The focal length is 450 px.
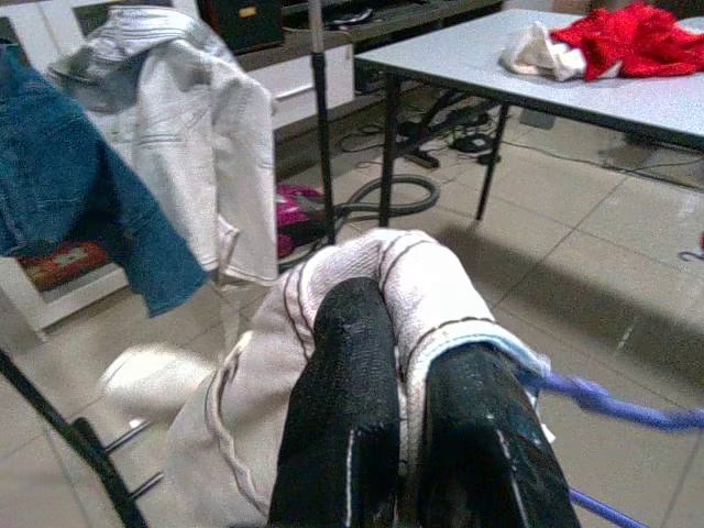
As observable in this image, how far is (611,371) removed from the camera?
3.542 feet

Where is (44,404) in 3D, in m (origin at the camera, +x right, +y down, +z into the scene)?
(-0.501, 0.229, 0.721)

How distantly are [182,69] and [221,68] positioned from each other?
53 mm

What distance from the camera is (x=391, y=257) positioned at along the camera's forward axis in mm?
95

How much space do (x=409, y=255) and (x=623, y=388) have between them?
117.1cm

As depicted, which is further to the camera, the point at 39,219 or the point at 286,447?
the point at 39,219

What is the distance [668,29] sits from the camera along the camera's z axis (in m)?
0.79

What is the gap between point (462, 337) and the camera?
68 millimetres

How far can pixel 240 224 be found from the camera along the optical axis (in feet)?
2.40

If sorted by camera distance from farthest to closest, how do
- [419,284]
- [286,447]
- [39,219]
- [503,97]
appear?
[503,97] > [39,219] > [419,284] > [286,447]

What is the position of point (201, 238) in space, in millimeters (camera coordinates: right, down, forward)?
(-234, -38, 684)

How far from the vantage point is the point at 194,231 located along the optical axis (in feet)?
2.21

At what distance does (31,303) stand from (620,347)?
148.1 centimetres

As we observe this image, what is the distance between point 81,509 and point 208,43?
0.90m

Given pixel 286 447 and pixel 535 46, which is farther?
pixel 535 46

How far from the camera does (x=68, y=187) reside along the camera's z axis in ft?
1.71

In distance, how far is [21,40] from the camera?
0.92 metres

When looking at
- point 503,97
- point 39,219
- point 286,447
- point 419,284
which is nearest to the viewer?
point 286,447

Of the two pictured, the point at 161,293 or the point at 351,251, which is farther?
the point at 161,293

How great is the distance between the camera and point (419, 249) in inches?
3.73

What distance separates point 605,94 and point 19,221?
84.8 centimetres

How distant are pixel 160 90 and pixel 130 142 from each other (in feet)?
0.30

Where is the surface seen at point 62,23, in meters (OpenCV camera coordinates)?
(-0.622, -0.510, 0.951)
